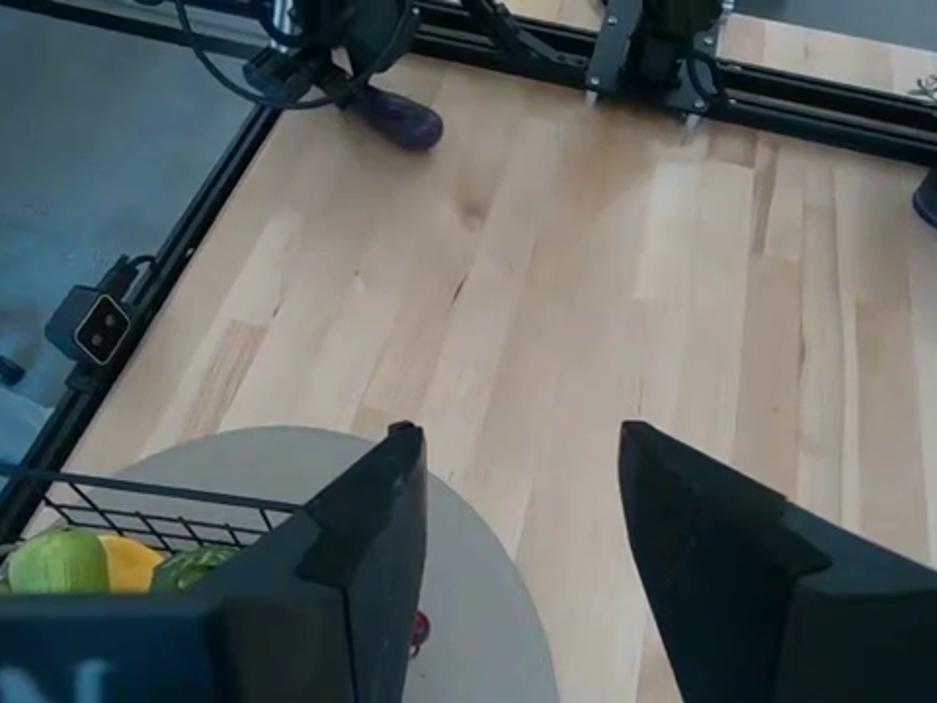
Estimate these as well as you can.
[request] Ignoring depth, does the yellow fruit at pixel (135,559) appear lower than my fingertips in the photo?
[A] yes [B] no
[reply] A
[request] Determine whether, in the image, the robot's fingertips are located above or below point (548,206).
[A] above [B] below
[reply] B
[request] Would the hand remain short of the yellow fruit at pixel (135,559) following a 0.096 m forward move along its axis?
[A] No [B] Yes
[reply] B
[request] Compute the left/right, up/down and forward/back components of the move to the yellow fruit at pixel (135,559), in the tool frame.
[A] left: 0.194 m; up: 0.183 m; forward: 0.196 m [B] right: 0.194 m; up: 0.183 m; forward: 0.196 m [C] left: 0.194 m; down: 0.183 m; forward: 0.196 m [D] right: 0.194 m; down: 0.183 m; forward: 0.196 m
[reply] C
